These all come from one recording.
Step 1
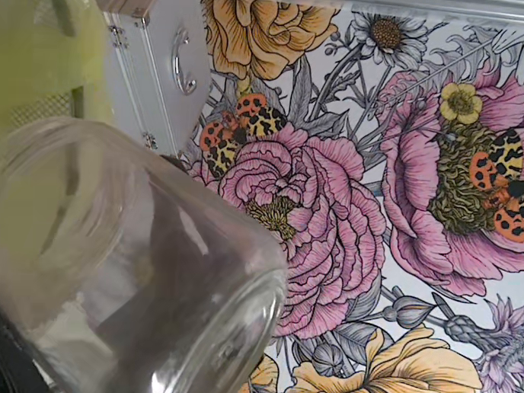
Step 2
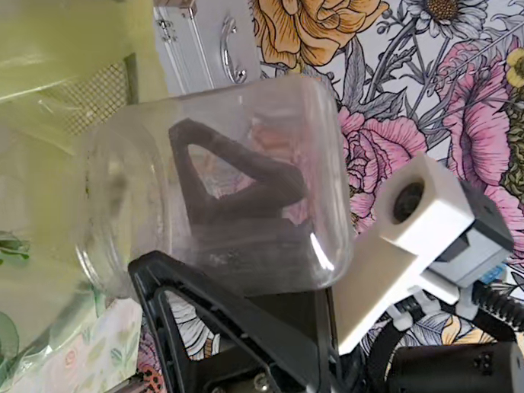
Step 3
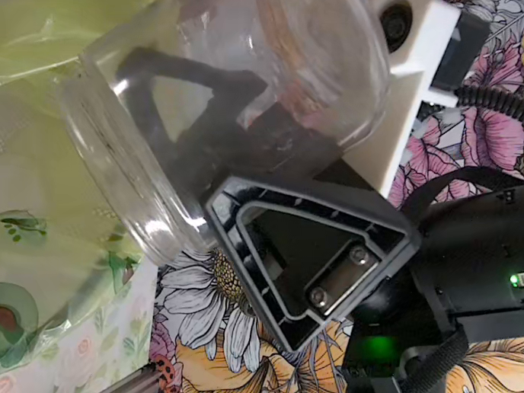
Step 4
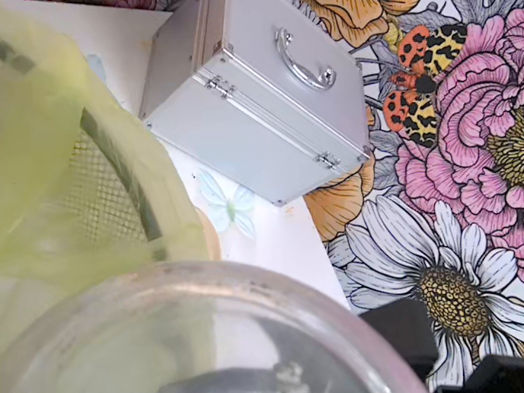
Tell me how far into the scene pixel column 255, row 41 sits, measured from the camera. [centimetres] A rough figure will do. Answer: Around 57 centimetres.
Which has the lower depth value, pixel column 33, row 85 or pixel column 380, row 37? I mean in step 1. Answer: Closer: pixel column 33, row 85
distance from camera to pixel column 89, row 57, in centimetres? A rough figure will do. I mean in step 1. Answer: I'd estimate 29 centimetres.
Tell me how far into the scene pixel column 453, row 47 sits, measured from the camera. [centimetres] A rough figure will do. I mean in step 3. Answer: Estimated at 23 centimetres.
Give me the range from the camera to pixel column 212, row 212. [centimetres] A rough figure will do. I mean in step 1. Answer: Estimated at 16 centimetres.
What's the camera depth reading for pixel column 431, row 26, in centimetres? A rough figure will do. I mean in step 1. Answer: The depth is 85 centimetres.
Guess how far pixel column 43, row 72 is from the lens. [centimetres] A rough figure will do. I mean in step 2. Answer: The camera is 29 centimetres from pixel column 43, row 72.
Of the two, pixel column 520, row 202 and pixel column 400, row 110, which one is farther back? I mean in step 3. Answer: I'd go with pixel column 520, row 202.
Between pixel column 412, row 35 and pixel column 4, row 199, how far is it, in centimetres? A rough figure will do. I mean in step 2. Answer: Somewhere around 70 centimetres.
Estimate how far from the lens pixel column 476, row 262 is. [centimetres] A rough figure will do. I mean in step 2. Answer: About 23 centimetres.
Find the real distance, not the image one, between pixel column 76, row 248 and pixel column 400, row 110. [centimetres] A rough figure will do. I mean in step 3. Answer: That's roughly 18 centimetres.
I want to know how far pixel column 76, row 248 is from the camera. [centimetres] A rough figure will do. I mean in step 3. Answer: It's roughly 27 centimetres from the lens.
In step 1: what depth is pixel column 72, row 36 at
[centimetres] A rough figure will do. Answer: Looks like 28 centimetres.
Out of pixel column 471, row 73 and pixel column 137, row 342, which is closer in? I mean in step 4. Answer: Closer: pixel column 137, row 342
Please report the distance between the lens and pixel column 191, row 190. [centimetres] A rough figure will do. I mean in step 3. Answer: Somewhere near 17 centimetres.
